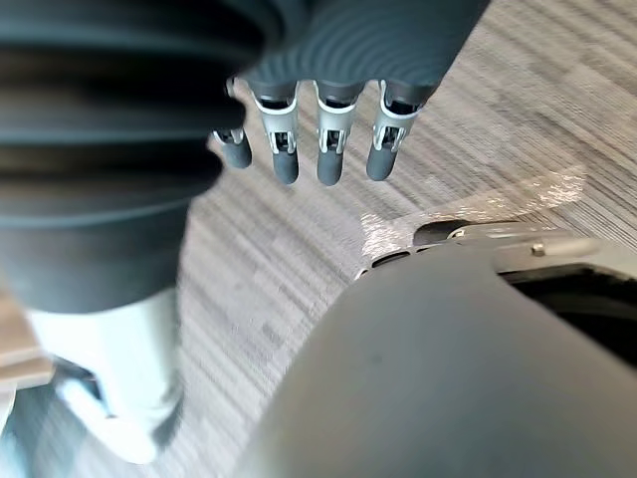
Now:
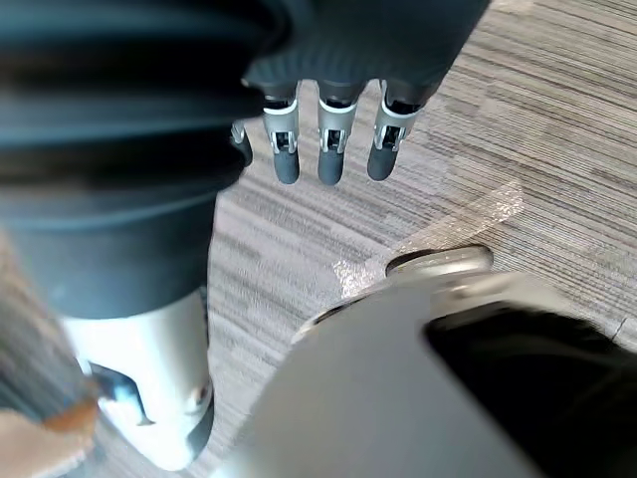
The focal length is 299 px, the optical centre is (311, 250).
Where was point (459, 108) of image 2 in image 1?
[543, 69]
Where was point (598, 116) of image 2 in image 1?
out of view
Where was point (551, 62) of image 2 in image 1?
out of view
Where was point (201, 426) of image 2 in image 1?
moved
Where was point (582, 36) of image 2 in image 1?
out of view
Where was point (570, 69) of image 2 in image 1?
out of view
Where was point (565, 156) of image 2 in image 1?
out of view
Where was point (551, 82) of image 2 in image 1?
out of view
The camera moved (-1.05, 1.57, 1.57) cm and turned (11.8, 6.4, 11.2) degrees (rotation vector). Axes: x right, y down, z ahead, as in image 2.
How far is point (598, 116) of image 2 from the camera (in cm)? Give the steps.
Match in image 1: out of view, so can't triangulate
Depth by eye ≈ 47.5 cm
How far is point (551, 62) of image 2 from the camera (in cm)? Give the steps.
Match in image 1: out of view, so can't triangulate
Depth by eye ≈ 49.2 cm
